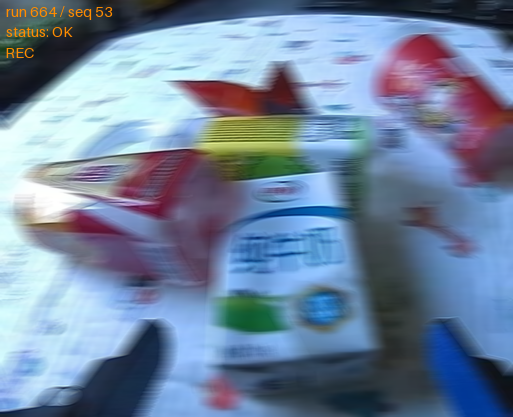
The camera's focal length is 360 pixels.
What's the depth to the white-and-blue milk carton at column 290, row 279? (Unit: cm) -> Somewhere near 15.2 cm.
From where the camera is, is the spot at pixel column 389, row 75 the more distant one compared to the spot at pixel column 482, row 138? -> Yes.
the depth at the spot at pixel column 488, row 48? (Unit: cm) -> Around 41.6 cm.
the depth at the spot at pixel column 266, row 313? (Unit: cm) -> 14.2 cm or so.
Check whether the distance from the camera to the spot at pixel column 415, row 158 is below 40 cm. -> Yes.
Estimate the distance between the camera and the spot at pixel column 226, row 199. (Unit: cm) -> It's 19.2 cm away.
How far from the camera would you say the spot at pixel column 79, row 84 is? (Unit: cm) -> Around 54.0 cm.
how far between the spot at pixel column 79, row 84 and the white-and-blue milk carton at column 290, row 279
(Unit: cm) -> Estimated: 55.9 cm.
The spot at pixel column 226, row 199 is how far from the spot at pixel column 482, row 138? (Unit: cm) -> Best guess: 17.1 cm.
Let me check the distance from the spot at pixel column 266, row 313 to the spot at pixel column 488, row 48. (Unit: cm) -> Estimated: 51.9 cm.
